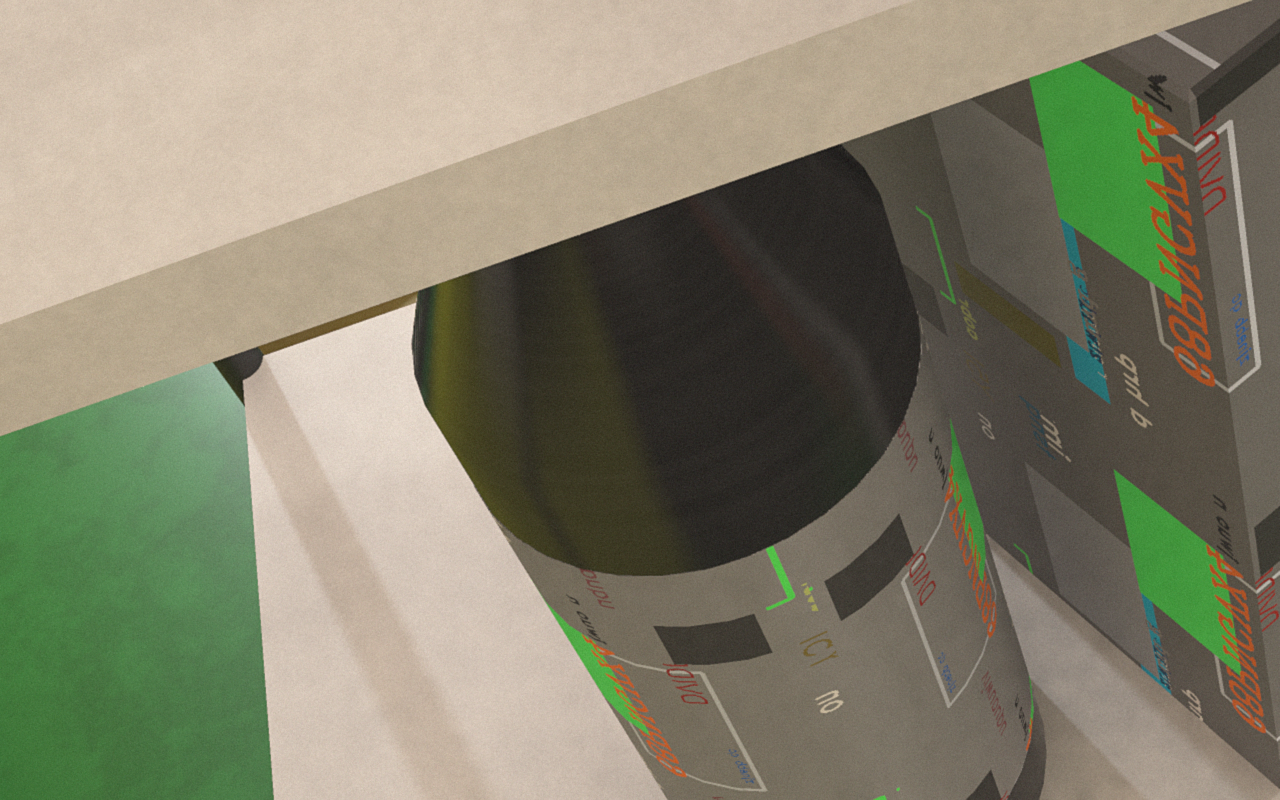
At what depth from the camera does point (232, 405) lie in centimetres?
76.5

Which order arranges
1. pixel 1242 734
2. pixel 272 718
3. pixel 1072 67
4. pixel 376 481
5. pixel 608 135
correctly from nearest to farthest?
1. pixel 608 135
2. pixel 1072 67
3. pixel 1242 734
4. pixel 272 718
5. pixel 376 481

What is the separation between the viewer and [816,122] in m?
0.184

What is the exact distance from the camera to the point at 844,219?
254mm

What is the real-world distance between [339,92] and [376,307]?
0.579 m

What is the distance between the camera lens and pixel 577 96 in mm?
181

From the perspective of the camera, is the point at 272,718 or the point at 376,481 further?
the point at 376,481

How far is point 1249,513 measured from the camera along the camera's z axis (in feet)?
0.914

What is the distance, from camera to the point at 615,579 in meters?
0.267

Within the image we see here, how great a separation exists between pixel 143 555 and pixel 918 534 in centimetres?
50.0

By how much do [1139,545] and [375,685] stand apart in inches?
6.02

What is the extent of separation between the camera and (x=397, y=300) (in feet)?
2.513

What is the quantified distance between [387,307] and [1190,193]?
1.813 ft

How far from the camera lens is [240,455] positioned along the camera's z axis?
0.749 metres

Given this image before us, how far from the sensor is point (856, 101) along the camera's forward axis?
0.601ft

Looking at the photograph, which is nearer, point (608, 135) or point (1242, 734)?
point (608, 135)

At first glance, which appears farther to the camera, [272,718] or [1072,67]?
[272,718]

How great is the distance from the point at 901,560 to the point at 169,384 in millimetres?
543

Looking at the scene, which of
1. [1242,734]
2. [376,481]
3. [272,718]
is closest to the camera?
[1242,734]

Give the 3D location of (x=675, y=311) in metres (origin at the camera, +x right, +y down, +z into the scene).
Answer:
(0.004, -0.010, 0.240)

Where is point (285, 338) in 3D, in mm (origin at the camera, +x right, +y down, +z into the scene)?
(-124, -21, 751)

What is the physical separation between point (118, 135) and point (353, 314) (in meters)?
0.570

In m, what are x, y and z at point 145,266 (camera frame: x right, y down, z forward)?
(-0.042, -0.011, 0.184)
